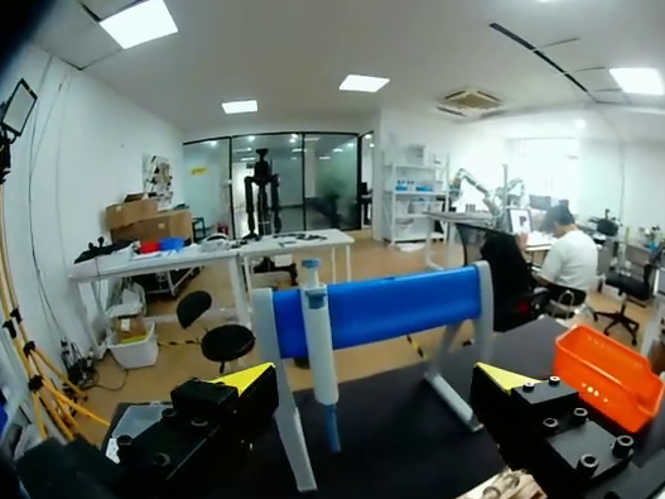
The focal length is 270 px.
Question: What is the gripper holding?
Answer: Nothing that can be seen

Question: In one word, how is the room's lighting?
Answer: Bright

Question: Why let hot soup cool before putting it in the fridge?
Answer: Very hot soup can warm up the fridge and the other food in it, so let it cool briefly first.

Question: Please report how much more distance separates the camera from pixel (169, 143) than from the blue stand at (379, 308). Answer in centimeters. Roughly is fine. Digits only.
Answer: 392

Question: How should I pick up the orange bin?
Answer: Grip it firmly by the rim and keep it level so that anything inside doesn't spill.

